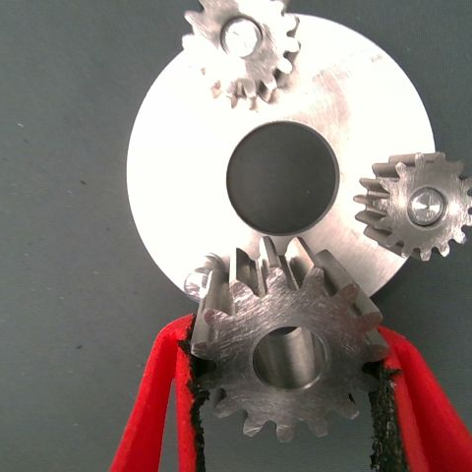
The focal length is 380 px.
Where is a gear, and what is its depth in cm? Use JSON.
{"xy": [419, 202], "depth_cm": 14.3}
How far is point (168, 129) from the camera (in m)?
0.161
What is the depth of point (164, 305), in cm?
18.0
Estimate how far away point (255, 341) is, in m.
0.078
